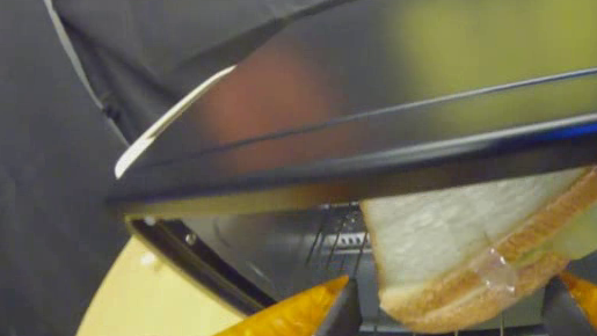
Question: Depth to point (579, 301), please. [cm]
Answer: About 9.3 cm

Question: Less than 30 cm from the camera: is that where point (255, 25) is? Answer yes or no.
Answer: No

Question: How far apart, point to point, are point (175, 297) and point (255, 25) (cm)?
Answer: About 42.1 cm

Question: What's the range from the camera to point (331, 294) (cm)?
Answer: About 14.2 cm

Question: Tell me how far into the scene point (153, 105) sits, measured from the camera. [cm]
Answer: About 68.8 cm

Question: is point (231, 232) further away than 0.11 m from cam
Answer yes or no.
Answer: Yes

